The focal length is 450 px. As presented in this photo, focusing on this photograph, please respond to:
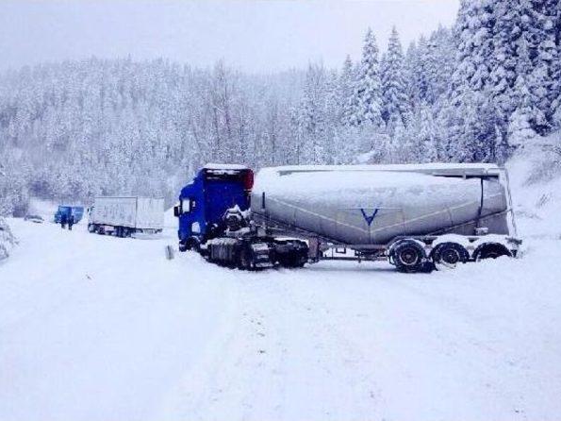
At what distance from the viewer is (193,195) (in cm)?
2074

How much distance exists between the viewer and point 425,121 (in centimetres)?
4761

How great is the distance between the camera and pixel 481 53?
110 ft

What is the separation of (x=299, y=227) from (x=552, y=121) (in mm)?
24192

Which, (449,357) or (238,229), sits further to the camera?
(238,229)

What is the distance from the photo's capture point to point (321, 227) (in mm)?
17423

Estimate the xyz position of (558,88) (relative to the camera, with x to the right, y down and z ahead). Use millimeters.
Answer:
(19471, -8548, 31461)

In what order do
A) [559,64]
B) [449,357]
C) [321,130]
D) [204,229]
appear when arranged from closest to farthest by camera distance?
[449,357] < [204,229] < [559,64] < [321,130]

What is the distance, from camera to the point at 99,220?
156 ft

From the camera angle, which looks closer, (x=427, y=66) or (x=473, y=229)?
(x=473, y=229)

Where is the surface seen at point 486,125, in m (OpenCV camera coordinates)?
(14.96, -6.18, 32.61)

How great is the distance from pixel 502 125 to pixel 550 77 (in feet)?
14.2

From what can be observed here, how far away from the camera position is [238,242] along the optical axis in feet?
57.3

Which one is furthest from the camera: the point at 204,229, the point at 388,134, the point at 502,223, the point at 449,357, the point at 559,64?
the point at 388,134

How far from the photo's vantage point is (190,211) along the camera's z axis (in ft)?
69.1

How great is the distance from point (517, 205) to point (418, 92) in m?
45.9

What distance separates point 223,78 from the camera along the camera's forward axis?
51125mm

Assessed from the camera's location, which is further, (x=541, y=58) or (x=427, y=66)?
(x=427, y=66)

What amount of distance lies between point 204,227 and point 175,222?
1433 inches

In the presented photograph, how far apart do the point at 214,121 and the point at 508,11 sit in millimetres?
30005

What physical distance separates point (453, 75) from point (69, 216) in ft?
169

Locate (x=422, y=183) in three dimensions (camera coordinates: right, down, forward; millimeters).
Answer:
(5241, -989, 16593)

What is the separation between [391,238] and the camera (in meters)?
16.9
